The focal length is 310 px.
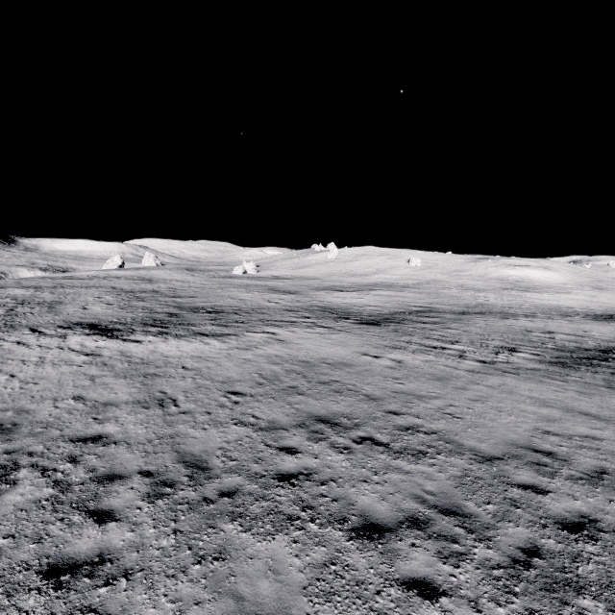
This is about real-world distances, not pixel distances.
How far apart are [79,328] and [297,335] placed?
14.6 meters

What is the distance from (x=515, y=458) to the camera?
322 inches

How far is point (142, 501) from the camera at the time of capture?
20.7 ft

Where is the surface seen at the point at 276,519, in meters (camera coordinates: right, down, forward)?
(-0.61, 4.12, 5.98)

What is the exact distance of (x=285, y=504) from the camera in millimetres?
6371

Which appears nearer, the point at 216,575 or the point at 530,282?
the point at 216,575

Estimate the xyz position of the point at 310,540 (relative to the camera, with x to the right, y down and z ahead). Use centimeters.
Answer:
(6, 421, 556)

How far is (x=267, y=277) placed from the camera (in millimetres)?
70938

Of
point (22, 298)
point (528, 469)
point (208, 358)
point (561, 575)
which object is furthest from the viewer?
point (22, 298)

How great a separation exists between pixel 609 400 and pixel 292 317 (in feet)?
66.7

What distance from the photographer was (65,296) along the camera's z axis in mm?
34000

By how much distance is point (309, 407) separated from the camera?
34.8 feet

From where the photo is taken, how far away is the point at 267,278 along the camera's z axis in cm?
6912

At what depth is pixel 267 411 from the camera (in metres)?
10.2

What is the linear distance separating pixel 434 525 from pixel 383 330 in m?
18.1

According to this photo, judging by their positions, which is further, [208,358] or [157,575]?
[208,358]

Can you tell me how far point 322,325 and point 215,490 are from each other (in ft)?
59.9

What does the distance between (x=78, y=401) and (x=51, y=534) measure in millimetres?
5981

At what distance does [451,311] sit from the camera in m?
34.3

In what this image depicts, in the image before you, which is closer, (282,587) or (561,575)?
(282,587)

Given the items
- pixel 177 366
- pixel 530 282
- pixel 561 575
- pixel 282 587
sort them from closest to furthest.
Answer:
1. pixel 282 587
2. pixel 561 575
3. pixel 177 366
4. pixel 530 282

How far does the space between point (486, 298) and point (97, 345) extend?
159ft

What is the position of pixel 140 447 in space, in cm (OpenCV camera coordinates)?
(-438, 367, 807)
